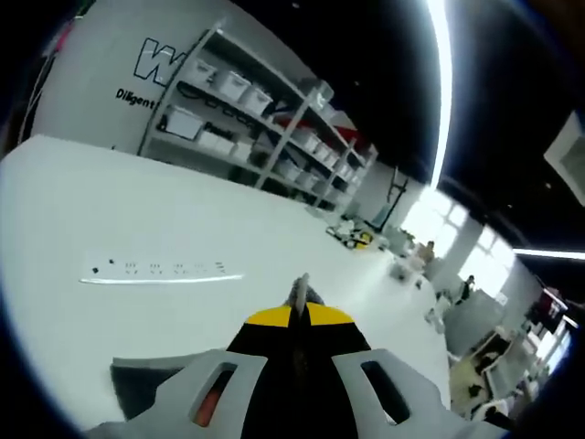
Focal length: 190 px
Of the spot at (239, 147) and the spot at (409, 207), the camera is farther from the spot at (409, 207).
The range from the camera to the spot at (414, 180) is 5.27 m.
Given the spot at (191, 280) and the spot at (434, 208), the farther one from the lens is the spot at (434, 208).
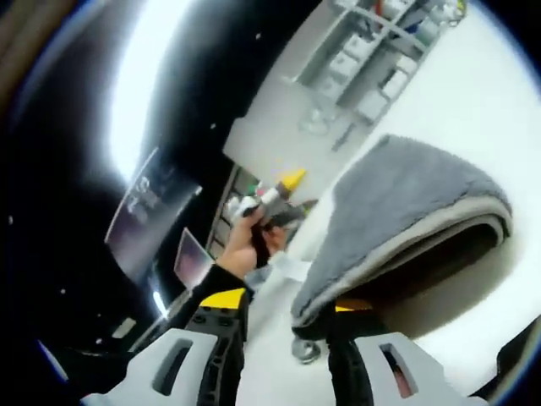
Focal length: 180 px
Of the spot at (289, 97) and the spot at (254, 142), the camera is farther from the spot at (254, 142).
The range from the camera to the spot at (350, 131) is 2.70 m.
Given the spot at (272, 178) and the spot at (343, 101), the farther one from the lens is the spot at (272, 178).
